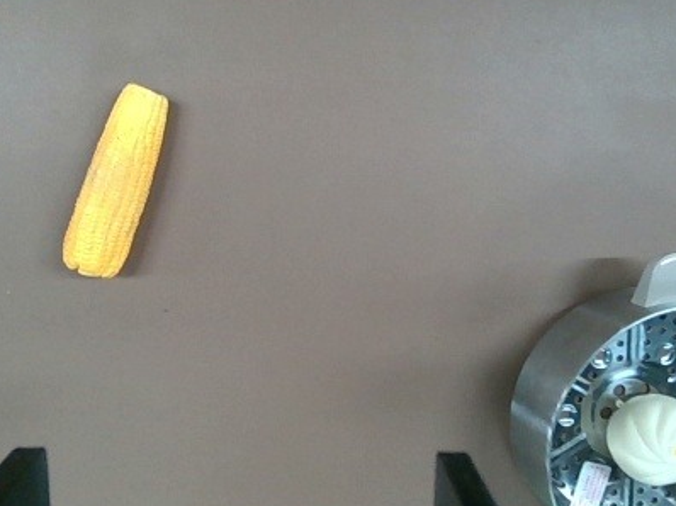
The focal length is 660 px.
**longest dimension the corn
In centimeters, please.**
15 centimeters.

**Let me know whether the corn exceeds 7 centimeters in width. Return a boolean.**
False

